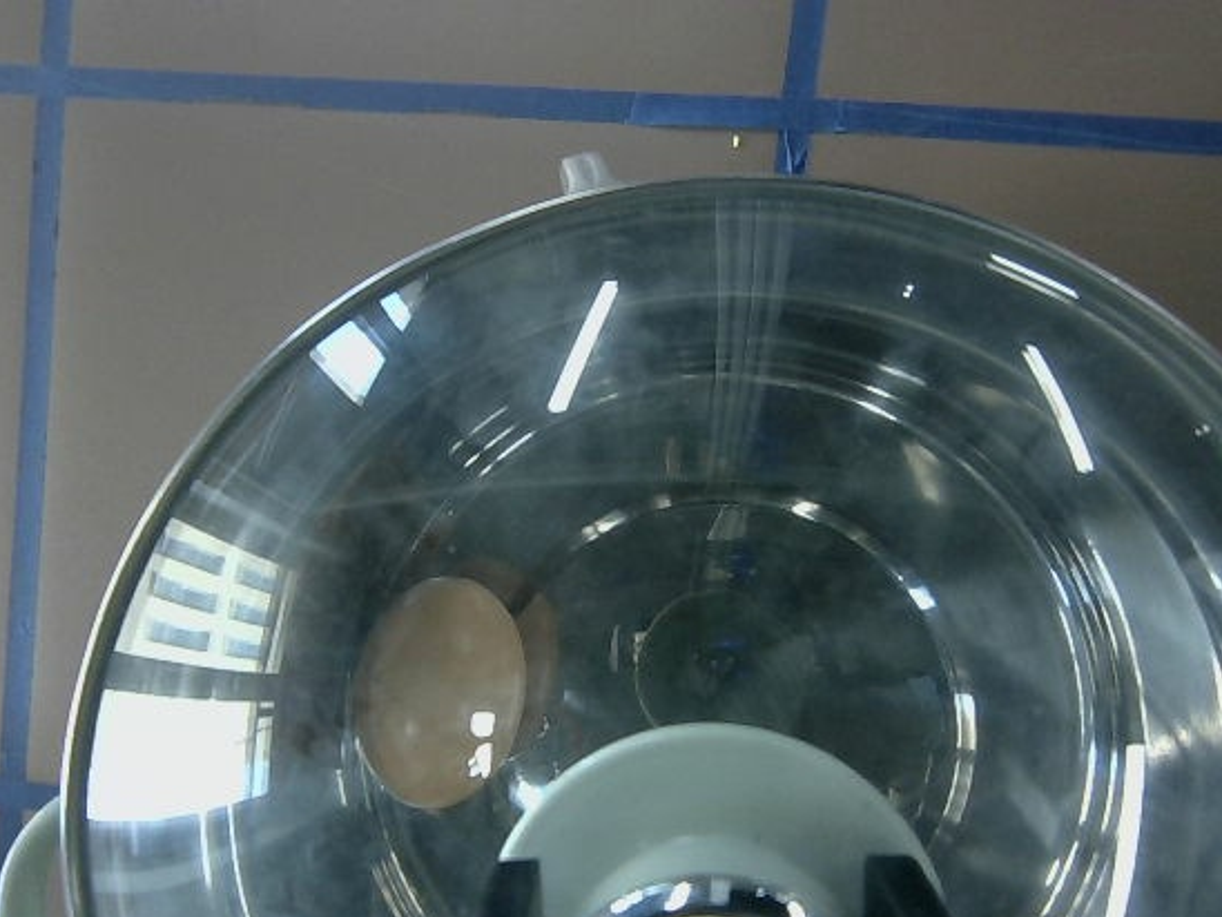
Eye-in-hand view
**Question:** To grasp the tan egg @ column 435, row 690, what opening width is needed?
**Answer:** ~4.3 centimeters

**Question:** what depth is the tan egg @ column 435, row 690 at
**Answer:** ~25.1 centimeters

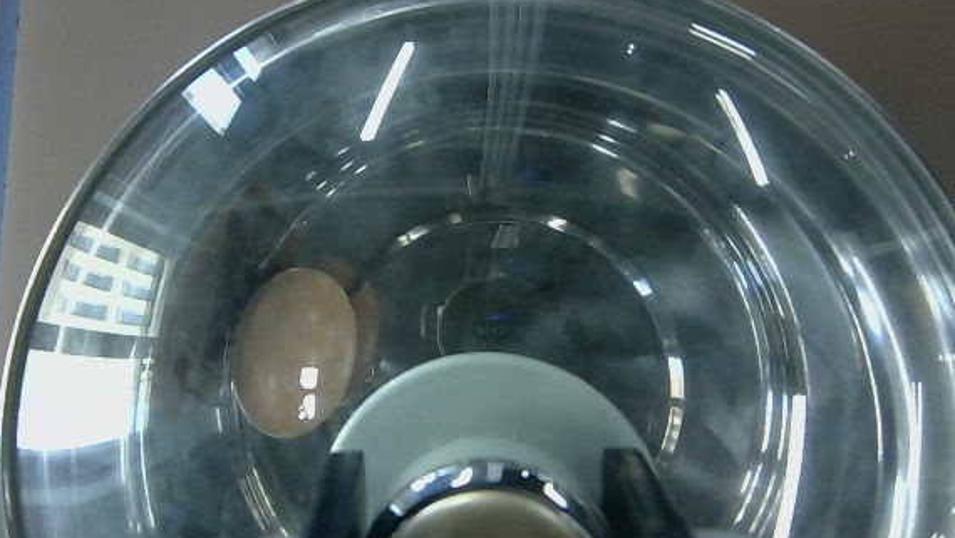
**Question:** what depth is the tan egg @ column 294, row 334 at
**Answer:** ~25.7 centimeters

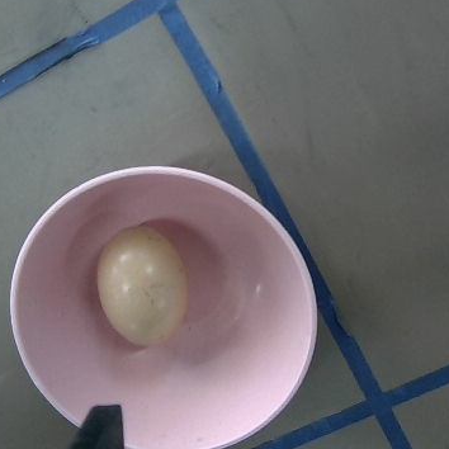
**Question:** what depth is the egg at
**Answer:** ~27.8 centimeters

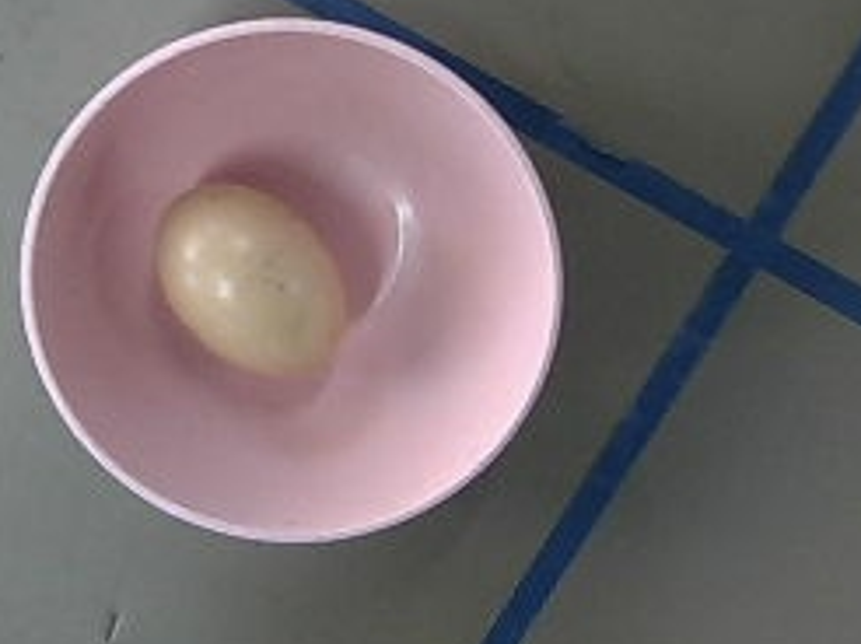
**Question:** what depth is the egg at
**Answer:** ~42.4 centimeters

